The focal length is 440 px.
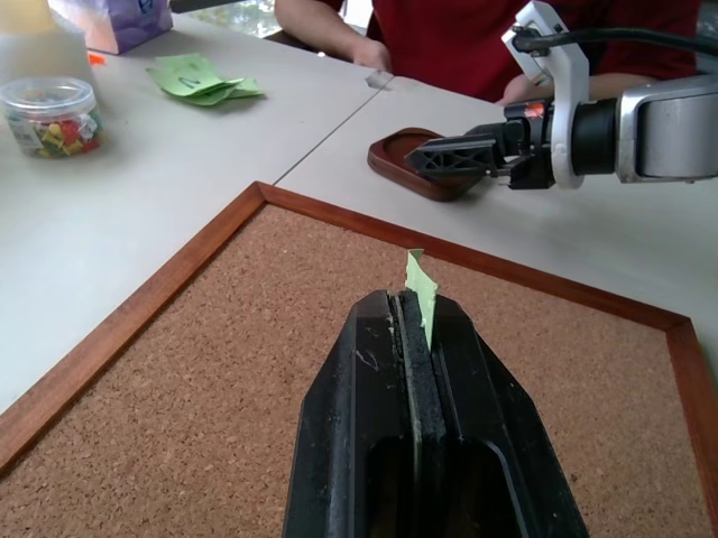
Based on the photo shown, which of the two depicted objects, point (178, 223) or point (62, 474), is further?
point (178, 223)

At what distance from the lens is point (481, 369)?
6.7 centimetres

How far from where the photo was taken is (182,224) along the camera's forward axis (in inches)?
11.93

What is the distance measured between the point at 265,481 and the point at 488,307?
0.529 ft

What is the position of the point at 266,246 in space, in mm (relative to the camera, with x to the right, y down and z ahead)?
(-57, -16, 273)

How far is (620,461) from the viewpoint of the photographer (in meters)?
0.21

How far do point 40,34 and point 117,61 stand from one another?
159mm

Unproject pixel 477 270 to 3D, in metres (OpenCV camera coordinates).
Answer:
(0.079, -0.001, 0.295)

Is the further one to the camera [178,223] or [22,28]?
[22,28]

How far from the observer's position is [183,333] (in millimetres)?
216

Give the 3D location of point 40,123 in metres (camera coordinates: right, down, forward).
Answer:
(-0.236, -0.110, 0.325)

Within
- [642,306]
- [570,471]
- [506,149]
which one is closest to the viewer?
[570,471]

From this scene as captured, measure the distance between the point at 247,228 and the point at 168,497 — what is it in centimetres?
16.5

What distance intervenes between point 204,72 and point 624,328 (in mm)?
472

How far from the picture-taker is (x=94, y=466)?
16.5 cm

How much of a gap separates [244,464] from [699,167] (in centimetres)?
27.6

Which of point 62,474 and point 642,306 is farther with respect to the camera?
point 642,306

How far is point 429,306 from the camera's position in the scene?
7.5 cm

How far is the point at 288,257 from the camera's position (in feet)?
0.88

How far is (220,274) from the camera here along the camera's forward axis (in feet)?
0.82

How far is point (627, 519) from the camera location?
0.19m

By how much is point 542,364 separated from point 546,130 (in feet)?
0.51

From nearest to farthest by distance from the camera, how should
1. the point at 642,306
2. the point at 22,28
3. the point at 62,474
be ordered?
1. the point at 62,474
2. the point at 642,306
3. the point at 22,28
